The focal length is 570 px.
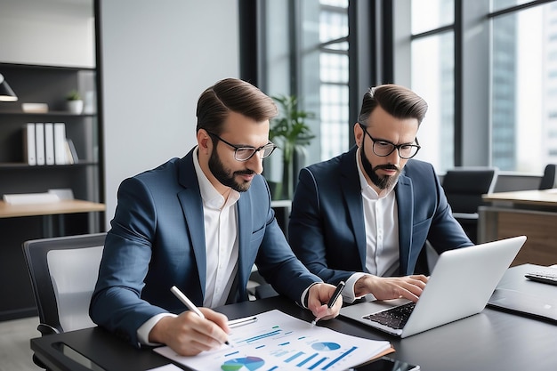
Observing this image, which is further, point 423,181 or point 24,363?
point 24,363

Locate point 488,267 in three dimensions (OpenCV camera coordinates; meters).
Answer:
(0.48, 0.19, 1.32)

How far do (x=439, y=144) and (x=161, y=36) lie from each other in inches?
109

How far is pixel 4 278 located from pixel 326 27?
346 centimetres

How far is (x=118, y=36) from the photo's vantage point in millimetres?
5105

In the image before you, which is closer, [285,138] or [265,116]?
[265,116]

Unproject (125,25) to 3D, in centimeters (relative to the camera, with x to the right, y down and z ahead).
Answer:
(-137, -143, 514)

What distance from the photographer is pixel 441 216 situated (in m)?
2.13

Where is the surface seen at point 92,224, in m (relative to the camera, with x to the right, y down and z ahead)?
(-1.37, 0.29, 4.23)

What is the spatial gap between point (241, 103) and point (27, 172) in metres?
3.45

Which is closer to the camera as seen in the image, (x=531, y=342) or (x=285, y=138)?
(x=531, y=342)

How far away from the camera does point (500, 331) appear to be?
1271mm

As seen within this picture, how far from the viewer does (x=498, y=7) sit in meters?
4.87

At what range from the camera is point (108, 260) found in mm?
1389

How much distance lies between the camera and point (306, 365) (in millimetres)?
1049

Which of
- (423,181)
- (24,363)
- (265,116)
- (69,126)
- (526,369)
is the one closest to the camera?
(526,369)

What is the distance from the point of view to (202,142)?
1614 mm

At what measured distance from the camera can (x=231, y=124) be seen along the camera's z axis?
155 centimetres

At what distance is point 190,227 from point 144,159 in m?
3.87

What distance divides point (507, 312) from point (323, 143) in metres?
4.13

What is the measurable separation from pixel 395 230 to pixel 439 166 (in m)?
3.53

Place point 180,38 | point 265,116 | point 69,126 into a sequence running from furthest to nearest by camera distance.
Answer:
point 180,38, point 69,126, point 265,116

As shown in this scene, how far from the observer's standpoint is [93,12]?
13.9 feet
